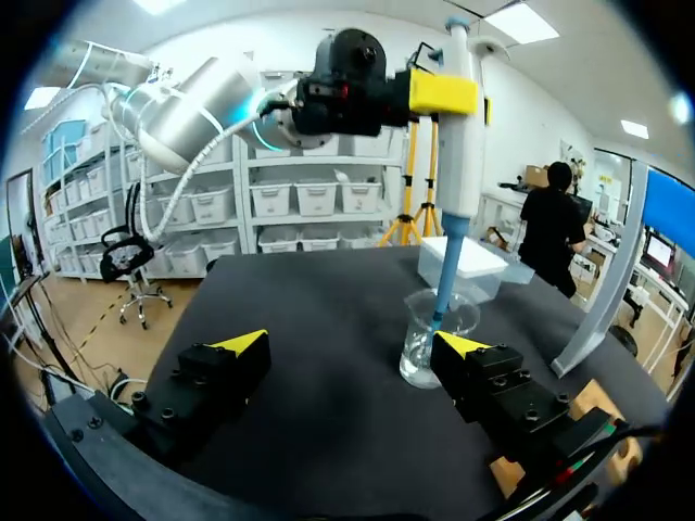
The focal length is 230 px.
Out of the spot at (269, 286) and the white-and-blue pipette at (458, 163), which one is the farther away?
The spot at (269, 286).
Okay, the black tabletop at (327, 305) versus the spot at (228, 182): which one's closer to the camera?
The black tabletop at (327, 305).
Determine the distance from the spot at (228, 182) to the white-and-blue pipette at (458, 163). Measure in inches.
Approximately 78.1 in.
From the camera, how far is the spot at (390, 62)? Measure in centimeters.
Approximately 161.8 cm.
